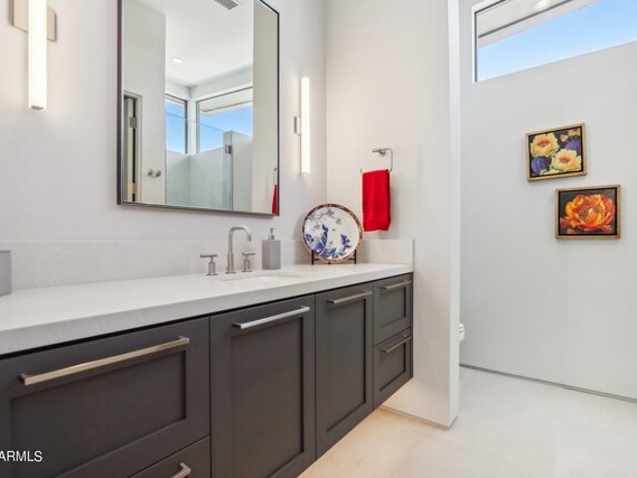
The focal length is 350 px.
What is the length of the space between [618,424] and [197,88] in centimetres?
292

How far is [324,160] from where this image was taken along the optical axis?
2461 mm

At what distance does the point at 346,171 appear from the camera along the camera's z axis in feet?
7.79

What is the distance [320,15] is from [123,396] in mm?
2616

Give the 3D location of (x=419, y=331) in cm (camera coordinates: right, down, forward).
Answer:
(60, 55, 206)

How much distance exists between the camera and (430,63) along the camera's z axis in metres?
2.03

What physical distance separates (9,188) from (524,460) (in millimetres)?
2412

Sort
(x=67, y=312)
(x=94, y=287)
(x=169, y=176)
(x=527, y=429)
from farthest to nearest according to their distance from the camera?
(x=527, y=429), (x=169, y=176), (x=94, y=287), (x=67, y=312)

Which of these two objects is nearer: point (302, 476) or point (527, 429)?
point (302, 476)

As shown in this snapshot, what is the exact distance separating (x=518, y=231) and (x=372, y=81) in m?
1.58

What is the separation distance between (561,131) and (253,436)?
276 cm

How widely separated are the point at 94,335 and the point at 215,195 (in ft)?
3.66

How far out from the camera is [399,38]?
7.07 feet

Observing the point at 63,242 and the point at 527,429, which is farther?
the point at 527,429

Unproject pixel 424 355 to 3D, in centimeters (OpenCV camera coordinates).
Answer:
(63, 69, 204)

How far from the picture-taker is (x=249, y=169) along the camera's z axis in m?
1.91

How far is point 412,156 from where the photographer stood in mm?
2091

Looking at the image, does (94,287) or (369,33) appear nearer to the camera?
(94,287)

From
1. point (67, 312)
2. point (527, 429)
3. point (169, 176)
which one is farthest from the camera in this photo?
point (527, 429)

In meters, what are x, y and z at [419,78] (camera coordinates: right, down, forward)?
(0.60, -0.96, 2.07)

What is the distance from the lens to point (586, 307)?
238 centimetres

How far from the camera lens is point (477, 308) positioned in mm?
2808

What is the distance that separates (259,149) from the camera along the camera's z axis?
6.45 feet
